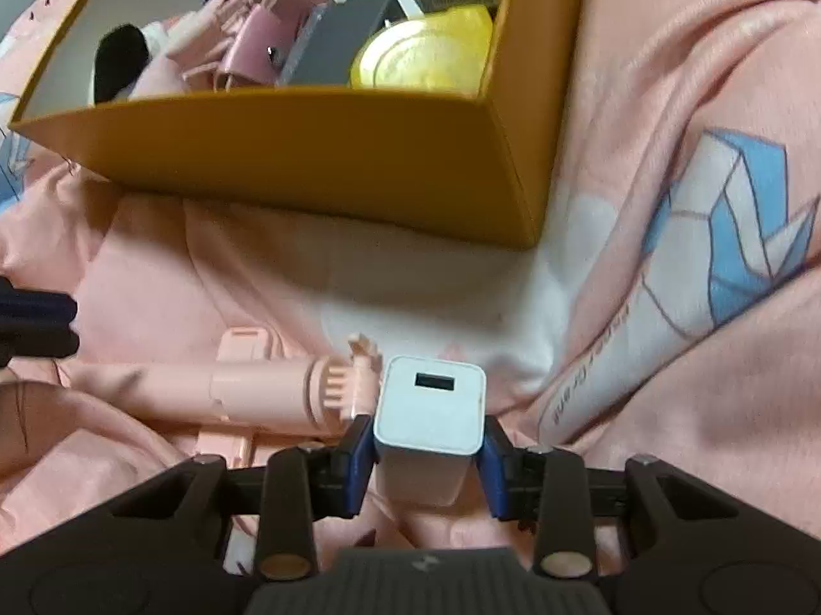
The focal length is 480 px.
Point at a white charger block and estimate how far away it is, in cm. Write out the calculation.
Location: (429, 419)
Edges: (374, 424), (482, 439)
Apparent span = √((482 − 374)² + (439 − 424)²) = 109 px
True span ≈ 2.7 cm
Distance from the camera = focal length × true span / apparent span = 480 × 2.7 / 109 = 11.9 cm
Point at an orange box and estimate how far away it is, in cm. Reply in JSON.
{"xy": [443, 164], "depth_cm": 12.7}
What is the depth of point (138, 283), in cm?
25.0
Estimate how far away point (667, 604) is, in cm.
4.5
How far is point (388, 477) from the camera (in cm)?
13.0
